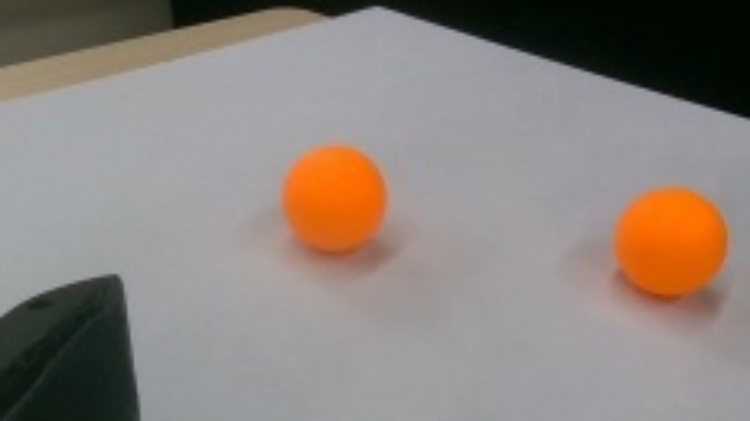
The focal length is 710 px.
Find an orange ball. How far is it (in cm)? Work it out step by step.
Position in the image: (337, 187)
Opposite edges: (285, 199), (386, 199)
Size in pixels = 386 - 285 = 101 px
Physical size ≈ 3.7 cm
Depth = focal length * physical size / size in pixels = 710 * 3.7 / 101 = 26.0 cm
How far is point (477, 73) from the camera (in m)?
0.460
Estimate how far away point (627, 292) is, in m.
0.273
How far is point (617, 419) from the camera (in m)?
0.217
